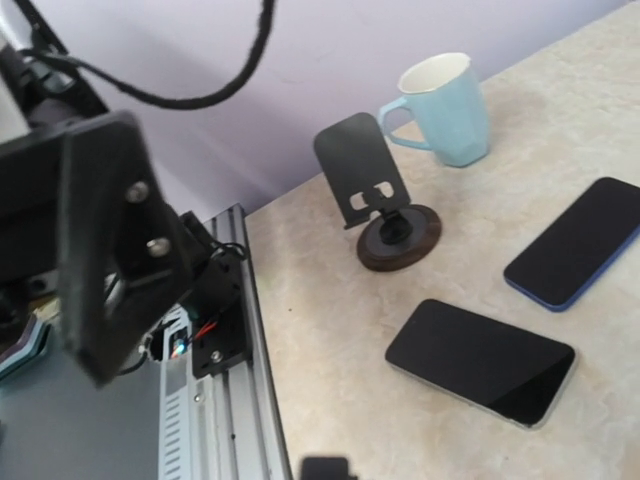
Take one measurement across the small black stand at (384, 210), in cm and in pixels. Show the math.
Actual size ≈ 15.3 cm
Endpoints: (341, 122), (411, 263)
Apparent size = √((411 - 341)² + (263 - 122)²) = 157 px
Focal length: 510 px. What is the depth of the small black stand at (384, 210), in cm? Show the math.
Depth = focal length × actual size / apparent size = 510 × 15.3 / 157 = 49.7 cm
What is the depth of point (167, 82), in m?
0.657
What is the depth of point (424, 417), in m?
0.370
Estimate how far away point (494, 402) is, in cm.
34.3
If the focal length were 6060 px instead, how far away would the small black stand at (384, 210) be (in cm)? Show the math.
Depth = focal length × actual size / apparent size = 6060 × 15.3 / 157 = 590.6 cm
